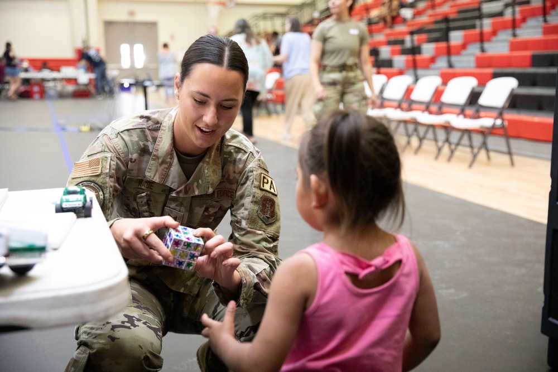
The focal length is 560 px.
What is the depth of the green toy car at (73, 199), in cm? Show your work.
Opposite edges: (55, 204), (92, 204)
Actual span ≈ 6.9 cm
Apparent span = 92 − 55 = 37 px
Distance from the camera = focal length × actual span ÷ apparent span = 560 × 6.9 ÷ 37 = 104.4 cm
